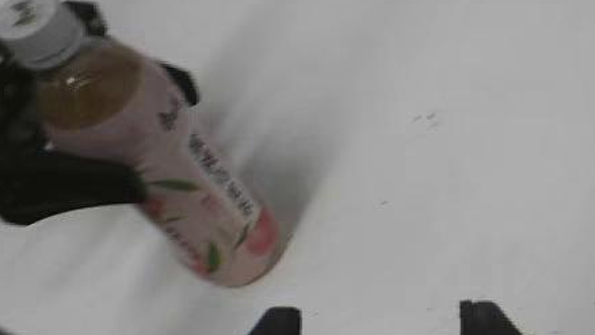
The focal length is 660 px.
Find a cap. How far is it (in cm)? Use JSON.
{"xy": [34, 27], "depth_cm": 28.0}
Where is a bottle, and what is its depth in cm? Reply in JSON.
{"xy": [187, 170], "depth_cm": 35.6}
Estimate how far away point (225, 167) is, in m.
0.390
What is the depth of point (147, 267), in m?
0.465
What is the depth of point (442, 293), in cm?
41.6
